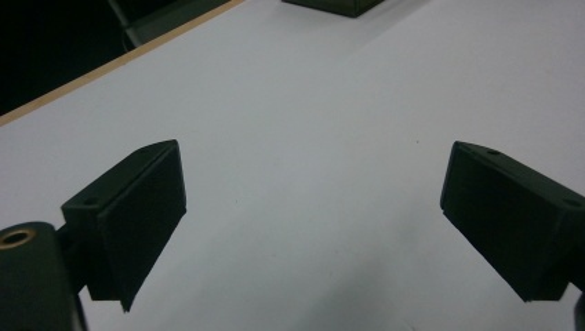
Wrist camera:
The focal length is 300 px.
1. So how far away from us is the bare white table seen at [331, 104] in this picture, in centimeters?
22.2 cm from the camera.
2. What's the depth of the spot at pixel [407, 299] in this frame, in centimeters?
It's 12.3 cm away.
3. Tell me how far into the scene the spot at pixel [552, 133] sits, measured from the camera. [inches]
6.4 in from the camera.
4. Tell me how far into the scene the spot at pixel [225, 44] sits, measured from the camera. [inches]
Roughly 13.4 in.
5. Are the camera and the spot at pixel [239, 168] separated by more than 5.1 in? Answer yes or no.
yes
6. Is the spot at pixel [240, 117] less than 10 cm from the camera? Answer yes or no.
no
